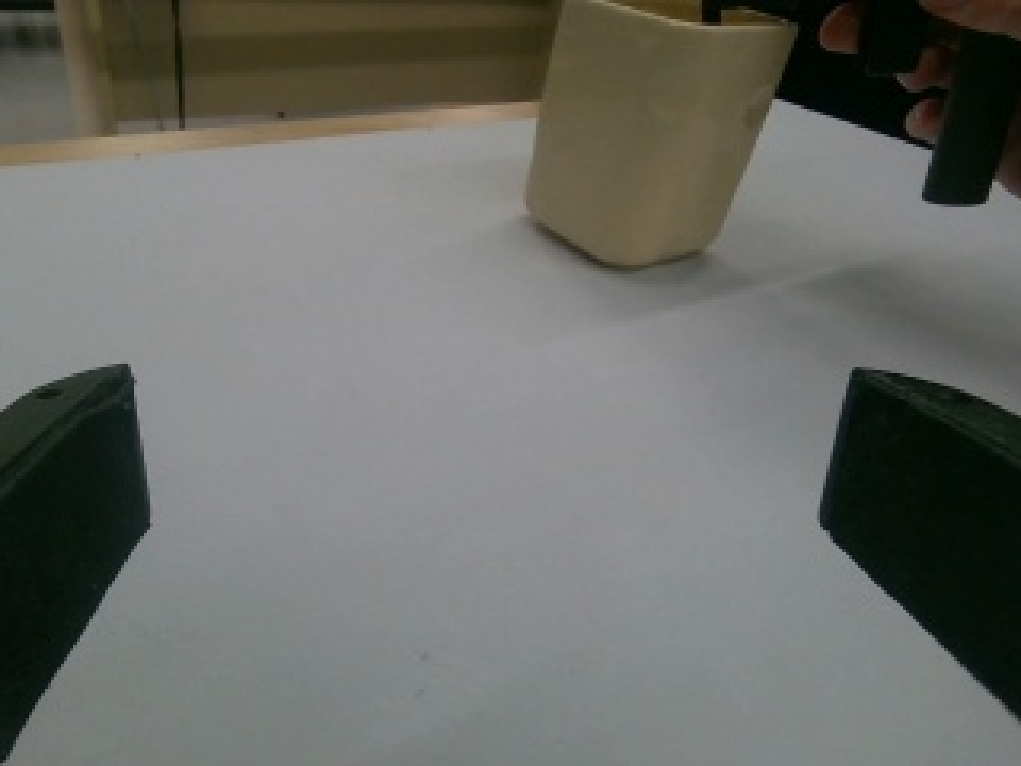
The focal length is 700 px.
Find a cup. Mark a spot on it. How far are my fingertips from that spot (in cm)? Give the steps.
Where the fingertips would meet: pixel (473, 395), depth: about 11.2 cm
Cup: pixel (662, 81), depth: about 28.4 cm
Ahead = object depth - fingertip depth = 28.4 - 11.2 = 17.2 cm
Right of the fingertips: about 9.3 cm
Down from the fingertips: about -12.6 cm
Distance = sqrt(ahead^2 + right^2 + down^2) = sqrt(17.2^2 + 9.3^2 + (-12.6)^2) = 23.3 cm
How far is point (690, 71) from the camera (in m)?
0.28
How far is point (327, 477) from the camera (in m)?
0.21
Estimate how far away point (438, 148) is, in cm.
45.3
